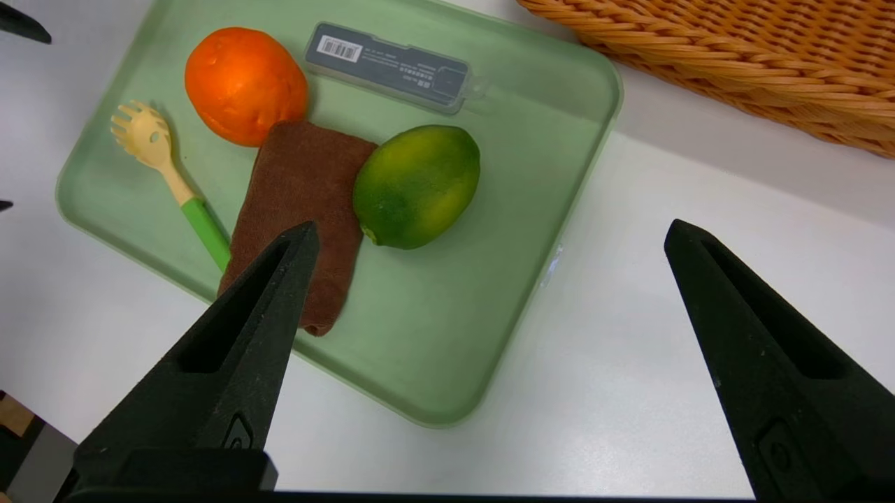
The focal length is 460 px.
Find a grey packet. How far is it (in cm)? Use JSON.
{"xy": [388, 68], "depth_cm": 32.1}
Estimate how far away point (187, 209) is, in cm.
33.4
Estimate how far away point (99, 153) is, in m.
0.373
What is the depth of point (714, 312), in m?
0.094
